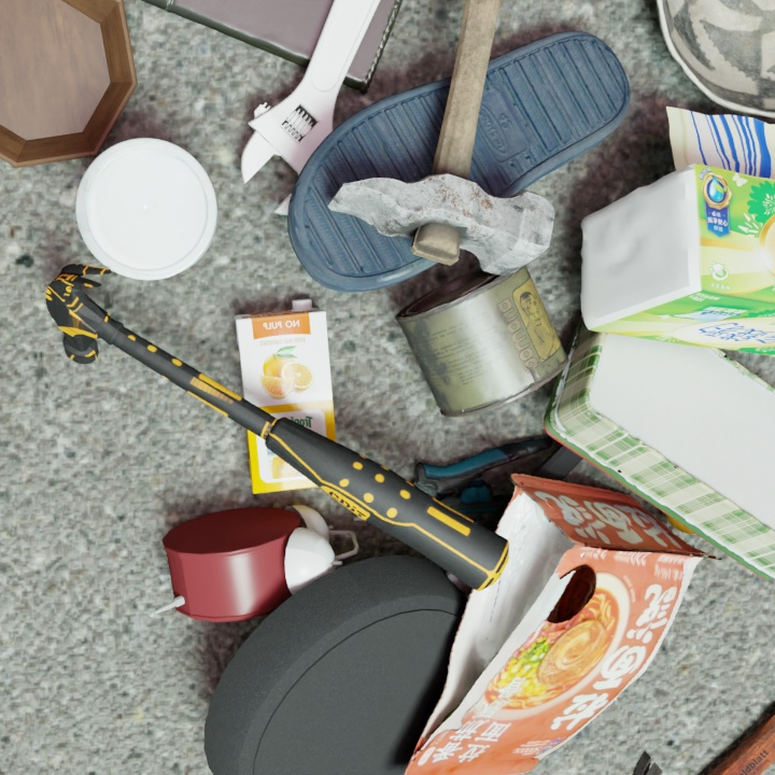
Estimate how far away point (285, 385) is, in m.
0.643
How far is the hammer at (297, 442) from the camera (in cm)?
59.4
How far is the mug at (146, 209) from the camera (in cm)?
60.6
